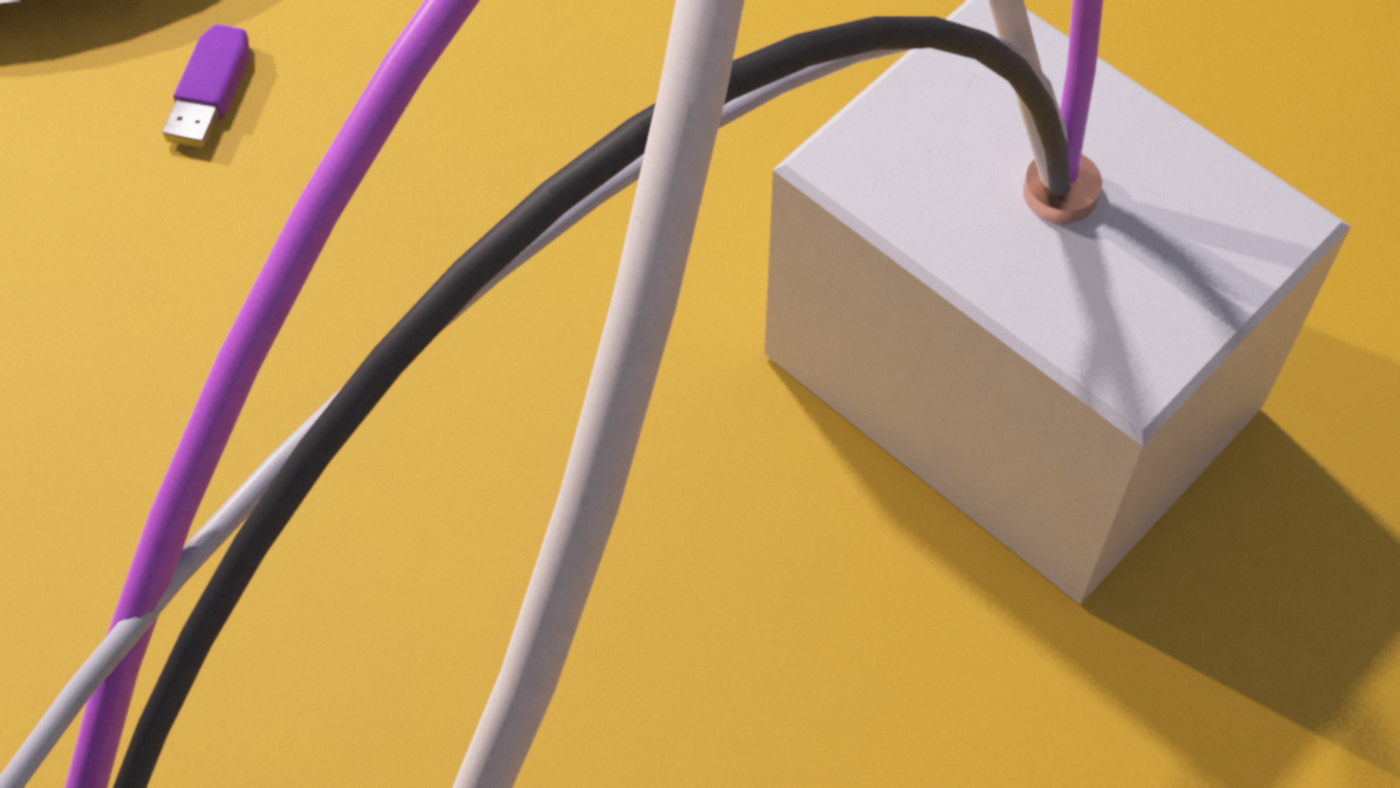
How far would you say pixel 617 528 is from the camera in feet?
1.64

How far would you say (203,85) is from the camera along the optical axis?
1.842 feet

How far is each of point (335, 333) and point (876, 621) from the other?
165 mm

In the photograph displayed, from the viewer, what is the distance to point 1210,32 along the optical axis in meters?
0.58

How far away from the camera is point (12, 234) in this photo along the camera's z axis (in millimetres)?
546

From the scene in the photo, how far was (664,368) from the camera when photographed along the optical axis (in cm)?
52.4

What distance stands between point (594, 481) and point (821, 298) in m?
0.27

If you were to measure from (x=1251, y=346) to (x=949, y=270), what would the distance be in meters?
0.07

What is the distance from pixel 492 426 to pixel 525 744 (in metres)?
0.28

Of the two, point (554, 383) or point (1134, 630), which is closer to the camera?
point (1134, 630)

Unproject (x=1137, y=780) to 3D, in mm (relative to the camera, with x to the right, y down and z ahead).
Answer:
(103, 91, 466)

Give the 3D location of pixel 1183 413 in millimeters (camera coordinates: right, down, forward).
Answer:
(105, 4, 429)

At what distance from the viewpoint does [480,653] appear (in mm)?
483

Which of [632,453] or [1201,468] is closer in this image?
[632,453]

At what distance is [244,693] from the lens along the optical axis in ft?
1.57

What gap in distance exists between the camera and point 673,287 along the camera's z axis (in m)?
0.20

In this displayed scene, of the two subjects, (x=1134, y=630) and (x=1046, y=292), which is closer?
(x=1046, y=292)
